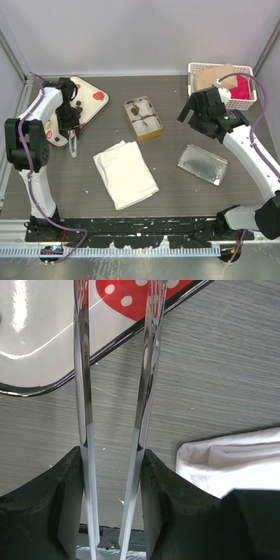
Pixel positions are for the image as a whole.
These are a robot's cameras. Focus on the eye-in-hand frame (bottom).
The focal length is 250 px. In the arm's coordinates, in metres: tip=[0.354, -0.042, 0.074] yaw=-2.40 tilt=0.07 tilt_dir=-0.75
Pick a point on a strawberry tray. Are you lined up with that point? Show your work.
Strawberry tray: at (31, 350)
Where the gripper would land: (112, 387)
Gap right in the picture ~ -0.052 m
Gap up in the picture ~ 0.035 m
Picture right, in the arm's axes = (cos(yaw), sin(yaw)) = (cos(-2.40), sin(-2.40)) = (-0.737, -0.675)
Picture up, in the arm's axes = (-sin(yaw), cos(yaw)) = (0.675, -0.737)
Move = gap right * picture right + gap up * picture up = -0.052 * (-0.737, -0.675) + 0.035 * (0.675, -0.737) = (0.062, 0.009) m
Goal = tip + move = (0.354, -0.042) + (0.062, 0.009) = (0.416, -0.033) m
Distance to move = sqrt(0.062**2 + 0.009**2) = 0.063 m
Lined up (within 0.02 m)? 0.063 >= 0.02, so no
